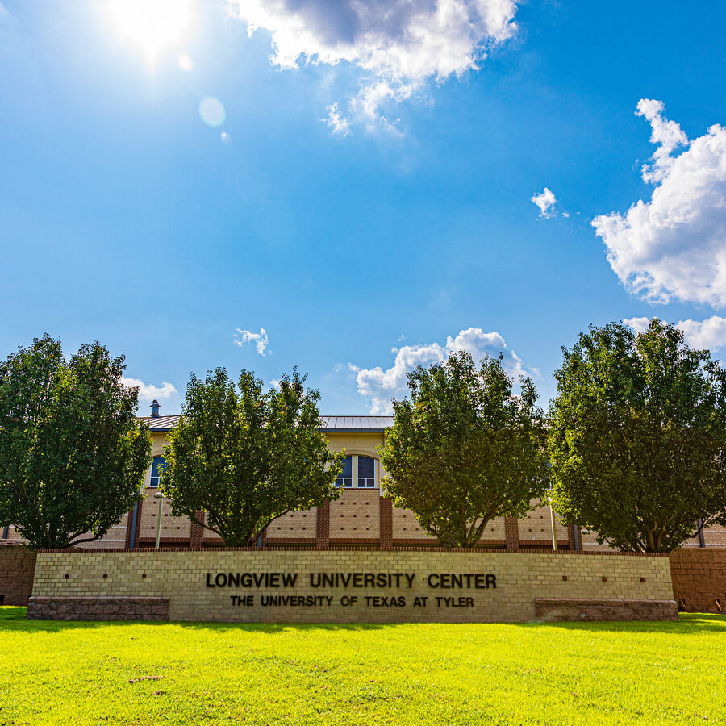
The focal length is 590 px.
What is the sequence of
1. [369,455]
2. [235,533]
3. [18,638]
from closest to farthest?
[18,638], [235,533], [369,455]

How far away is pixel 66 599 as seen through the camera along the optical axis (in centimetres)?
1956

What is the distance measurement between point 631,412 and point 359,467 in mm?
16316

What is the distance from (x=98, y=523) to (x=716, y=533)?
31.9 meters

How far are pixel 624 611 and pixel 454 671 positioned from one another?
11740 mm

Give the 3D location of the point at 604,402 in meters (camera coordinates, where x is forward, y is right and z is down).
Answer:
(25.19, 10.27, 1.66)

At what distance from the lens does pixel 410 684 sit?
973cm

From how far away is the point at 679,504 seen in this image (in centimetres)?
2269

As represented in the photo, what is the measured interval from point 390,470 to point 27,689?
1706 centimetres

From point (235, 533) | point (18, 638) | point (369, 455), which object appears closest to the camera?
point (18, 638)

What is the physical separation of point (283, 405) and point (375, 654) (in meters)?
14.8

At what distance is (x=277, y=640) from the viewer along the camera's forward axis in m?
14.4

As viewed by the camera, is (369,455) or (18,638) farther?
(369,455)

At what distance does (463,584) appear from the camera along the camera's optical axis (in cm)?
2009

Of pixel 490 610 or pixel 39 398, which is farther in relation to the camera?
pixel 39 398

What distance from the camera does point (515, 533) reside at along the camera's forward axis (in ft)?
110

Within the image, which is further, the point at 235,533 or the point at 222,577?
the point at 235,533

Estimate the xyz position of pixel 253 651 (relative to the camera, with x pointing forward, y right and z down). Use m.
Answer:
(12.61, -2.33, 6.14)

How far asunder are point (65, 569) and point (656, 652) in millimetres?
17925

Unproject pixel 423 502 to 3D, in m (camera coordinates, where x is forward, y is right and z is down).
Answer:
(24.19, 2.49, 5.68)

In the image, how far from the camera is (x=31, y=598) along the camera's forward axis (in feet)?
64.4

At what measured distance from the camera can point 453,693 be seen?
925 cm

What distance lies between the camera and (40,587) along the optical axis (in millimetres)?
19875
